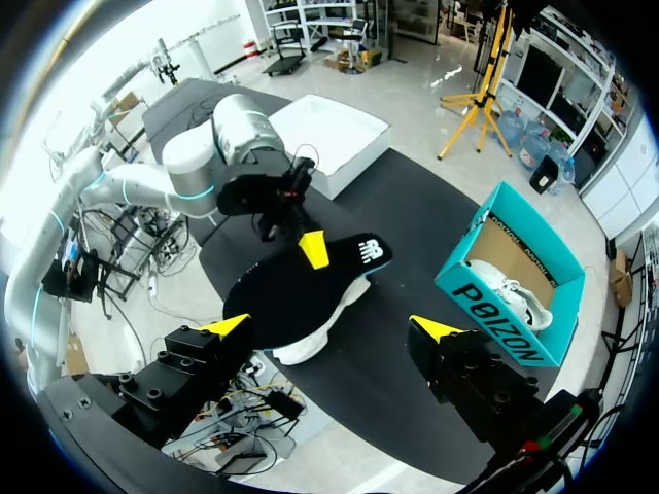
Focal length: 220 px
Question: The surface at (250, 250) or the surface at (354, 97): which one is farther away from the camera?
Answer: surface at (354, 97)

Question: Tell me the distance from the viewpoint to the surface at (414, 207). [centimeters] Leave out the unit.
Answer: 57.5

Question: Which one is less deep in the scene, the surface at (312, 76) or the surface at (382, 191)?
Answer: surface at (382, 191)

Question: What is the Euclidean distance between the surface at (382, 191) and the surface at (354, 97) (centimeters)? Leave out the unit.
Answer: 214.0

Question: Distance of the surface at (324, 127) from the lens (centimeters)? Leave out the unit.
Answer: 73.9

Question: depth from camera for the surface at (449, 189)
[centimeters] Leave out the unit.
Answer: 58.6

Question: Give me the direct distance from the surface at (312, 76) to the surface at (449, 189). [centimeters] Leave out the unit.
Answer: 298.1

